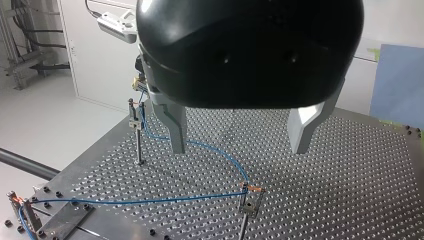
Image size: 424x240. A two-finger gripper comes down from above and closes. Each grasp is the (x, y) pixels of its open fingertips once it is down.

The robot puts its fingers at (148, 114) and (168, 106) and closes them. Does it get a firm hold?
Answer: No

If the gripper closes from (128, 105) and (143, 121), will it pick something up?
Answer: Yes

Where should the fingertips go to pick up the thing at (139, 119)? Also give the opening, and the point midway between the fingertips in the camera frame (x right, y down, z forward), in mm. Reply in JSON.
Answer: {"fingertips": [[127, 116], [146, 110]], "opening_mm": 43, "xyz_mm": [-162, -34, 632]}

